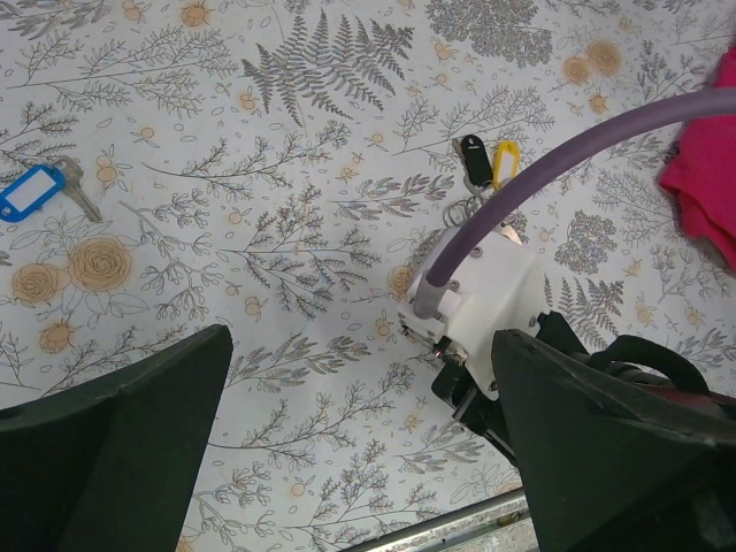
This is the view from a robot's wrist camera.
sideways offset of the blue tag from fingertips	220 mm to the left
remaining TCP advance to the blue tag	167 mm
